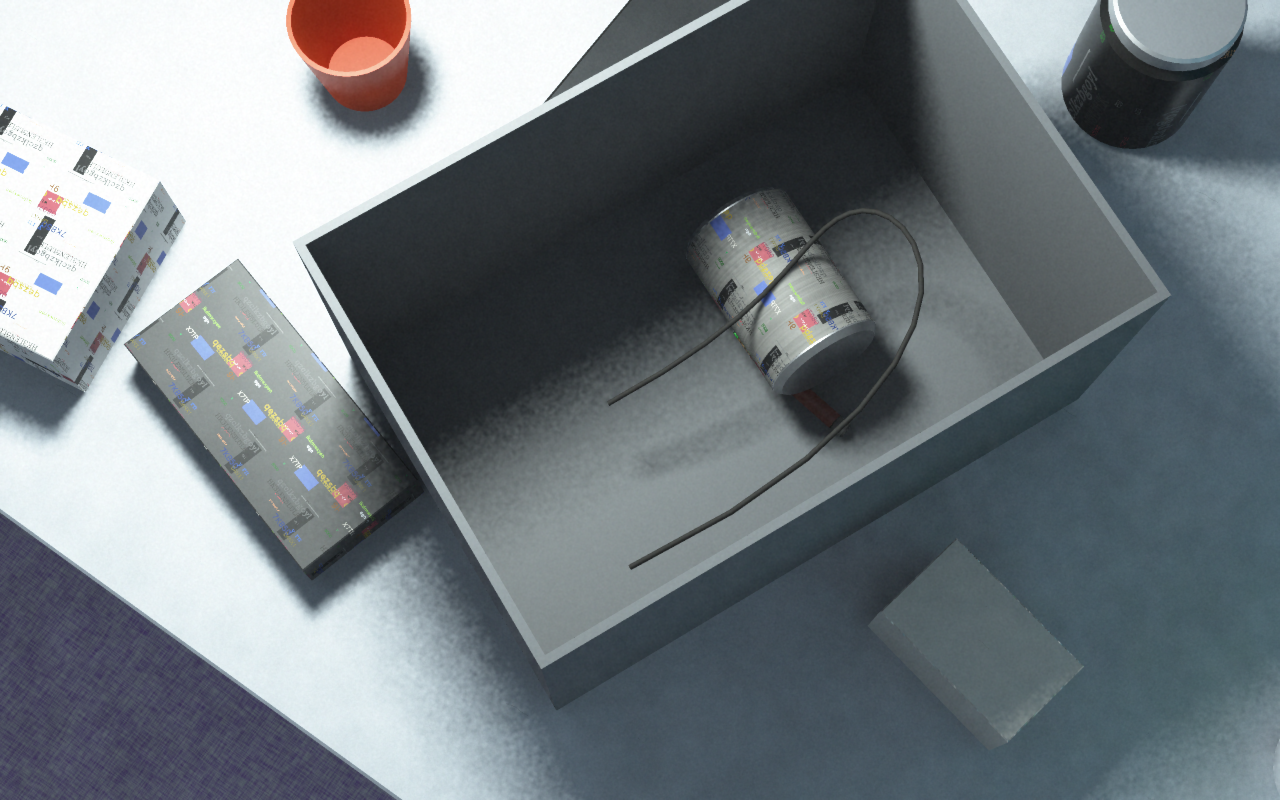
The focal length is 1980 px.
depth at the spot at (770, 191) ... 1204 mm
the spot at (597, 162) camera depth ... 1168 mm
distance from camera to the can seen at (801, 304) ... 1172 mm
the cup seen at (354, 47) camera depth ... 1296 mm
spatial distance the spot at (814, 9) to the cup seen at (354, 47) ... 328 mm
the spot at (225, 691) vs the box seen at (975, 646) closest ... The box seen at (975, 646)
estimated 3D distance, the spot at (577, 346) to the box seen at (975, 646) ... 311 mm
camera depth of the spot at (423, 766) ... 1186 mm
